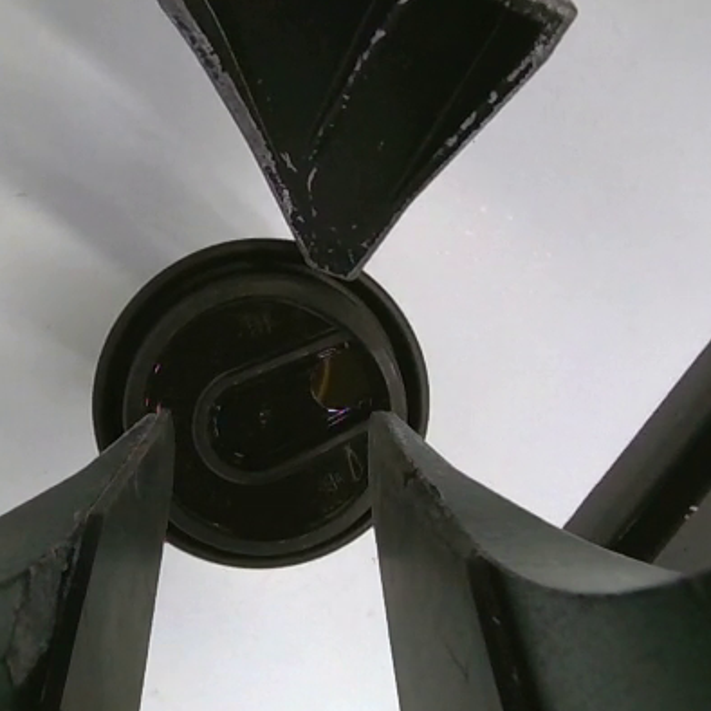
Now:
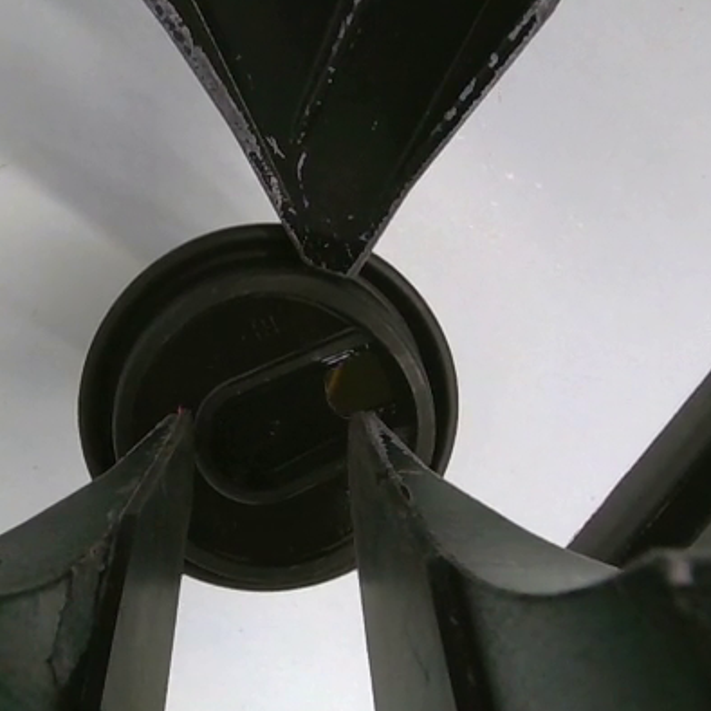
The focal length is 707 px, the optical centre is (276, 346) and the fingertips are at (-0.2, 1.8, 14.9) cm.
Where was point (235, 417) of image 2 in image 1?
[230, 406]
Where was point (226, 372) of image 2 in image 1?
[224, 365]
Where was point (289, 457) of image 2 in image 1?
[278, 436]
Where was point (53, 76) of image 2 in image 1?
[70, 116]
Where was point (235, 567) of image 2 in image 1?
[229, 540]
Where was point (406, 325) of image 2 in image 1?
[382, 328]
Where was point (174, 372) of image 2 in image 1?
[177, 364]
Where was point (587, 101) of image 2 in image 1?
[553, 143]
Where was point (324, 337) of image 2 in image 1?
[310, 336]
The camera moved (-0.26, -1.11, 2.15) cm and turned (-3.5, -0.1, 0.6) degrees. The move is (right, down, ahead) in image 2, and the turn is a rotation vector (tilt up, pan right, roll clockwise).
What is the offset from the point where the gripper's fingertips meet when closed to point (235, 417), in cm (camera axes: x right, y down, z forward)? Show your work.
In image 1: (230, 406)
Lens distortion: small
Corrected for the turn = (230, 406) rotated by (3.5, 0.1, -0.6) degrees = (232, 363)
Shift in y = 363 - 417 = -54 px
Pixels from centre = 363 - 346 = 17 px
Depth = (focal length * move down - pixels from centre * move ahead) / shift = (707 * (-1.11) - 17 * 2.15) / (-54) = (-784.77 - 36.55) / (-54) = -821.32 / (-54) = 15.2 cm
Right of the camera = (x - centre x) * depth / focal length = (235 - 276) * 15.2 / 707 = -0.9 cm
Down from the camera = (y - centre y) * depth / focal length = (417 - 346) * 15.2 / 707 = 1.5 cm
Offset = (right, down, depth) - fingertips = (-0.9, 1.5, 15.2) - (-0.2, 1.8, 14.9) = (-0.7, -0.3, 0.3) cm
Would the fingertips close on that exact spot? yes
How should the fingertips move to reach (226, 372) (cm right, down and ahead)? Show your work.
In image 1: (224, 365)
Lens distortion: small
Corrected for the turn = (224, 365) rotated by (3.5, 0.1, -0.6) degrees = (225, 322)
Shift in y = 322 - 372 = -50 px
Pixels from centre = 322 - 346 = -24 px
Depth = (focal length * move down - pixels from centre * move ahead) / shift = (707 * (-1.11) - (-24) * 2.15) / (-50) = (-784.77 - (-51.6)) / (-50) = -733.17 / (-50) = 14.7 cm
Right of the camera = (x - centre x) * depth / focal length = (226 - 276) * 14.7 / 707 = -1.0 cm
Down from the camera = (y - centre y) * depth / focal length = (372 - 346) * 14.7 / 707 = 0.5 cm
Offset = (right, down, depth) - fingertips = (-1.0, 0.5, 14.7) - (-0.2, 1.8, 14.9) = (-0.8, -1.3, -0.2) cm
Would the fingertips close on that exact spot? maybe
